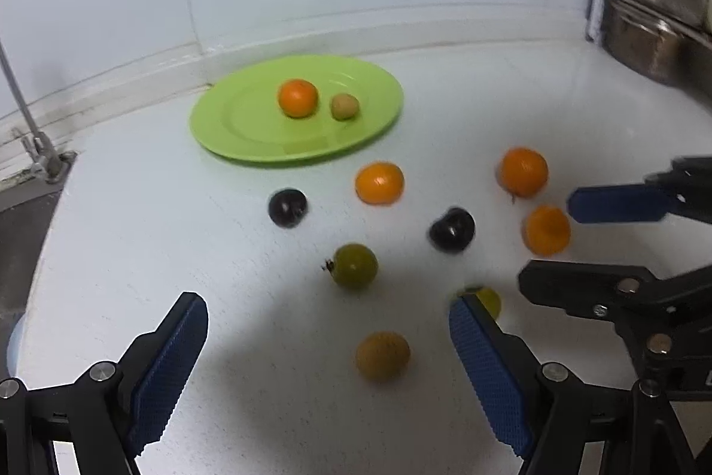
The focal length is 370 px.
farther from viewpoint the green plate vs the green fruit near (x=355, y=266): green plate
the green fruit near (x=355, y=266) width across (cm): 2.8
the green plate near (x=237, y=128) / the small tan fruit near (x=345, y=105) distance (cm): 11.1
